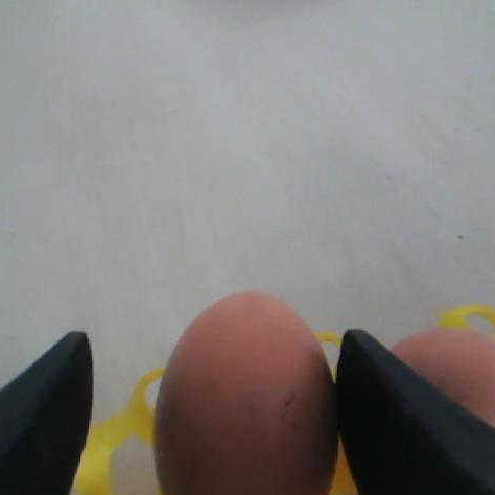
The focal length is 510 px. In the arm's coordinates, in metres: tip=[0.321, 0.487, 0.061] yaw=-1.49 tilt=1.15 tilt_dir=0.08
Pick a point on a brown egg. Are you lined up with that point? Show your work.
Brown egg: at (245, 397)
Spot straight below the gripper: (215, 366)
Gap right in the image ≈ 0.006 m
Gap up in the image ≈ -0.015 m
Image right, in the arm's axes = (cos(yaw), sin(yaw)) = (cos(-1.49), sin(-1.49)) = (0.081, -0.997)
Image up, in the arm's axes = (-sin(yaw), cos(yaw)) = (0.997, 0.081)
Move = gap right * image right + gap up * image up = 0.006 * (0.081, -0.997) + (-0.015) * (0.997, 0.081) = (-0.014, -0.007) m
Goal = tip + move = (0.321, 0.487) + (-0.014, -0.007) = (0.307, 0.480) m
Distance to move = sqrt((-0.014)^2 + (-0.007)^2) = 0.016 m
Lined up (within 0.02 m)? 0.016 < 0.02, so yes
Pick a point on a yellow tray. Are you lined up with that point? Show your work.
Yellow tray: at (97, 454)
Spot straight below the gripper: (215, 366)
Gap right in the image ≈ -0.032 m
Gap up in the image ≈ -0.005 m
Image right, in the arm's axes = (cos(yaw), sin(yaw)) = (cos(-1.49), sin(-1.49)) = (0.081, -0.997)
Image up, in the arm's axes = (-sin(yaw), cos(yaw)) = (0.997, 0.081)
Move = gap right * image right + gap up * image up = -0.032 * (0.081, -0.997) + (-0.005) * (0.997, 0.081) = (-0.008, 0.031) m
Goal = tip + move = (0.321, 0.487) + (-0.008, 0.031) = (0.313, 0.518) m
Distance to move = sqrt((-0.008)^2 + 0.031^2) = 0.032 m
Lined up (within 0.02 m)? 0.032 >= 0.02, so no
